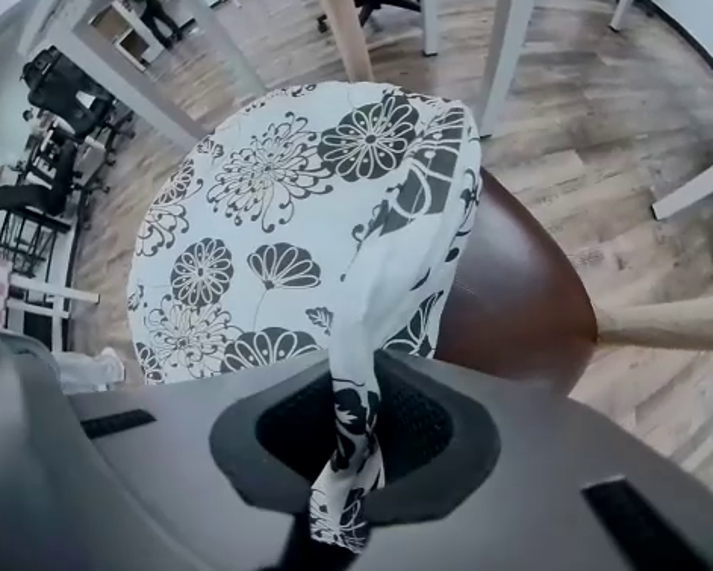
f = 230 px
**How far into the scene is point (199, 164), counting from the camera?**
193 mm.

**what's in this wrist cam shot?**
A white fabric with dark floral prints is draped over a brown seat, with part of it pulled up at the gripper, in a room with wood-look flooring, white furniture legs and black office chairs.

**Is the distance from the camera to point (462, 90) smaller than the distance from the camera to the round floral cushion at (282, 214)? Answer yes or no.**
No.

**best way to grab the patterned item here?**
Pinch a loose fold and lift gently.

